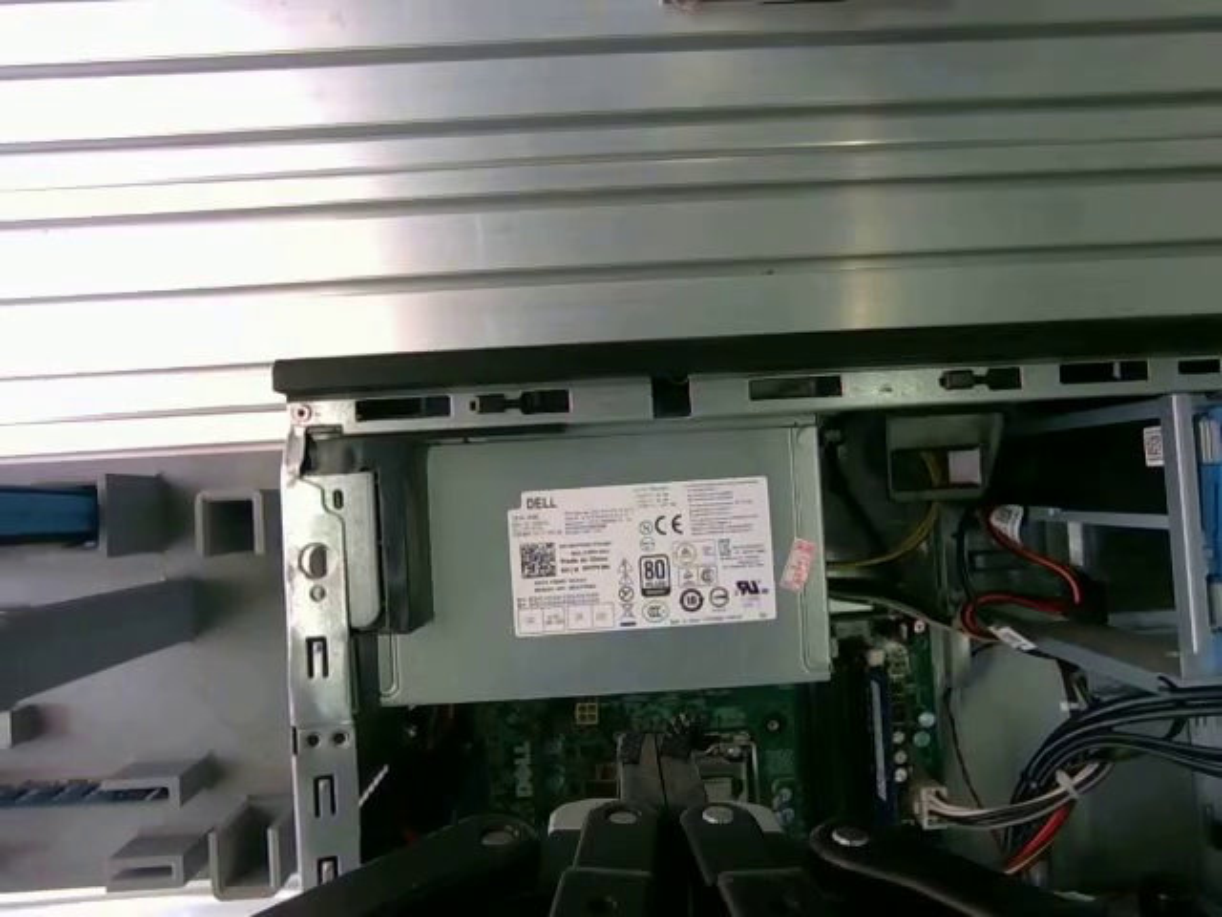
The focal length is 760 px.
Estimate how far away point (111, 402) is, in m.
0.38
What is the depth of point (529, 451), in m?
0.22
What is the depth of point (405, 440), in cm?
21.6
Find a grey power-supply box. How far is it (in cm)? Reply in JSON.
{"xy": [611, 562], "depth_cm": 22.2}
